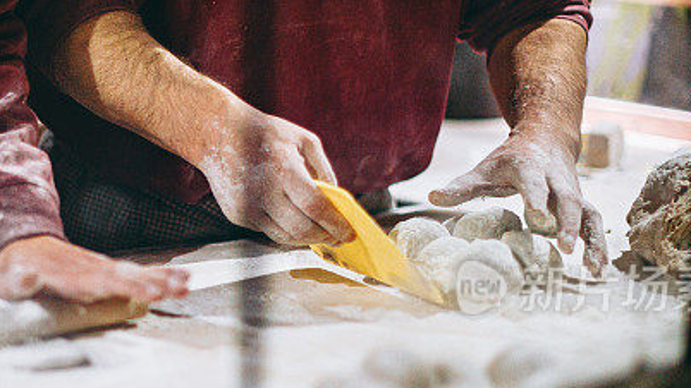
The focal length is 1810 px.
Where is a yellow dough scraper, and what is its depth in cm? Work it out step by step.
Position in the image: (373, 251)
Edges: (317, 186), (442, 306)
Span in pixels = √((442 − 317)² + (306 − 186)²) = 173 px
True span ≈ 15.6 cm
Distance from the camera = focal length × true span / span in pixels = 1810 × 15.6 / 173 = 163.2 cm
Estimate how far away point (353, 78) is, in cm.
191.5
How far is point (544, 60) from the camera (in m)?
1.99
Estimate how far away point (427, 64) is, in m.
1.98
